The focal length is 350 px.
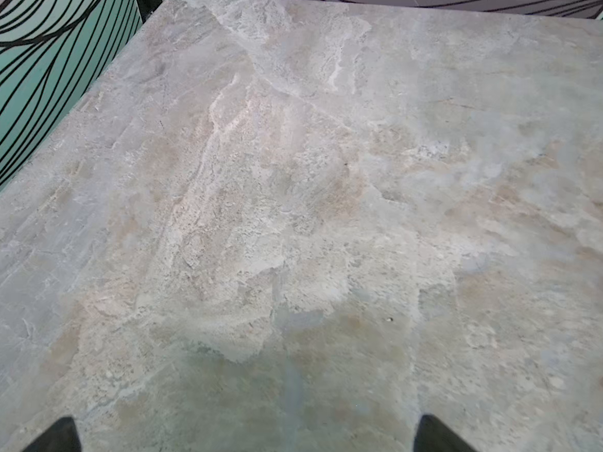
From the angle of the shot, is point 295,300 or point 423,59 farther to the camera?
point 423,59

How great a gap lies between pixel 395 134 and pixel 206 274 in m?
0.160

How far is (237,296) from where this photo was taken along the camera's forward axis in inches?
7.01

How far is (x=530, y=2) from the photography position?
36.9cm

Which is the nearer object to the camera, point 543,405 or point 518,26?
point 543,405

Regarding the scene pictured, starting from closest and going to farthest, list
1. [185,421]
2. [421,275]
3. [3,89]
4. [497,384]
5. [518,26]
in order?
[185,421] < [497,384] < [421,275] < [3,89] < [518,26]

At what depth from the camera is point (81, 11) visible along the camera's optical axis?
0.312 metres

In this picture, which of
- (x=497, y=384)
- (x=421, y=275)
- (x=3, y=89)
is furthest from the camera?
(x=3, y=89)

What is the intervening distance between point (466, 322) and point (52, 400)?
0.198 meters

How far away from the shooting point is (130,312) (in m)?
0.168

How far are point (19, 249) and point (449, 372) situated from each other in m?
0.238

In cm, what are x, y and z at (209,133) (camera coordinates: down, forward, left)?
(-6.3, 24.8, 6.9)

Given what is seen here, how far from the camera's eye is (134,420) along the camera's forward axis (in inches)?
5.56

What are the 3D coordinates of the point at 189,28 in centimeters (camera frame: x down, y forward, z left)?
(-18.4, 33.3, 11.3)

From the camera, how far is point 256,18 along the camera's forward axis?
13.62 inches

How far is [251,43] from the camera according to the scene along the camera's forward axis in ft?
1.049

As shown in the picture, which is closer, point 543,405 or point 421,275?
point 543,405

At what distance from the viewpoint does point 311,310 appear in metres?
0.177

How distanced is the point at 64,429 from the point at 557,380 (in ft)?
0.625

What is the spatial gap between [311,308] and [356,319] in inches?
0.88

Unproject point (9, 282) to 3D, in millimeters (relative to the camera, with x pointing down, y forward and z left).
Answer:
(30, 171, 166)

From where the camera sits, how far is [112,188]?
8.45 inches

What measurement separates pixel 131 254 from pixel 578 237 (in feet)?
0.809
